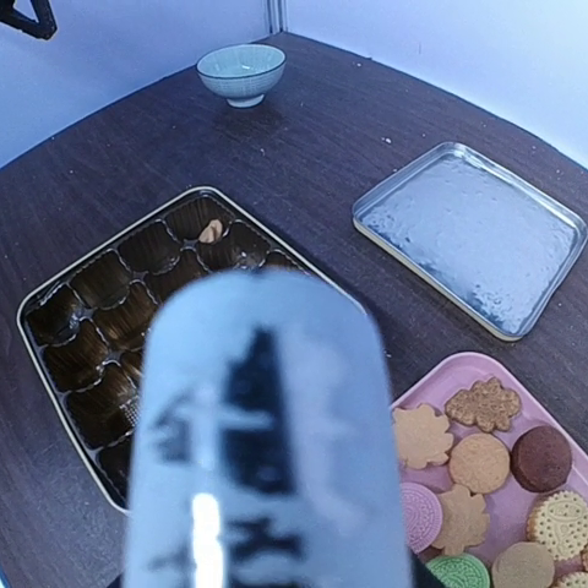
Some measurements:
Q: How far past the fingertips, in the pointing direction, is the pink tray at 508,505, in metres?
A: 0.073 metres.
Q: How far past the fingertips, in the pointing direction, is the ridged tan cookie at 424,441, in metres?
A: 0.113 metres.
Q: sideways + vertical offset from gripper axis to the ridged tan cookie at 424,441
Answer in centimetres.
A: 9.3 centimetres right, 9.0 centimetres down.
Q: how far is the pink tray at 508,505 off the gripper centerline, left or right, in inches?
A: 5.9 inches right.
